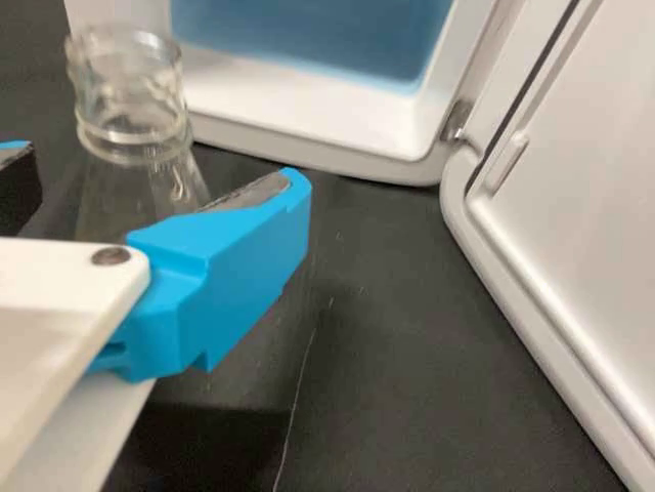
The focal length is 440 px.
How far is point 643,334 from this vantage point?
20.6 centimetres

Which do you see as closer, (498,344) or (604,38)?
(604,38)

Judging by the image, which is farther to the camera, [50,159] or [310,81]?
[310,81]

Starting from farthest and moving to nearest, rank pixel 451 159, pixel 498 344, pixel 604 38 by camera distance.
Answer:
pixel 451 159, pixel 498 344, pixel 604 38

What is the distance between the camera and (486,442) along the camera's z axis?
0.710 feet

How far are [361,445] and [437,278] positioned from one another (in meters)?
0.12

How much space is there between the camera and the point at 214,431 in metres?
0.20

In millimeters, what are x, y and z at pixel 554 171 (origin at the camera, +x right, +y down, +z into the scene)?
(124, -41, 243)

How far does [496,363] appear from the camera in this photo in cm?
24.9

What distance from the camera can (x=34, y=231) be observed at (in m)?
0.25

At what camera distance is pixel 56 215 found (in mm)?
263

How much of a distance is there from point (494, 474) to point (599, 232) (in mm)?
126

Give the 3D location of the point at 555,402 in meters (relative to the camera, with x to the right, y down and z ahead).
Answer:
(0.123, 0.083, 0.240)

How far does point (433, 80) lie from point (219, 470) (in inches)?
11.33

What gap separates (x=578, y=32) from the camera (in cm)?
21.8

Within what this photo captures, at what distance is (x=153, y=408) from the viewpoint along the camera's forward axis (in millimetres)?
199

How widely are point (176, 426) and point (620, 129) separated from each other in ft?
0.79
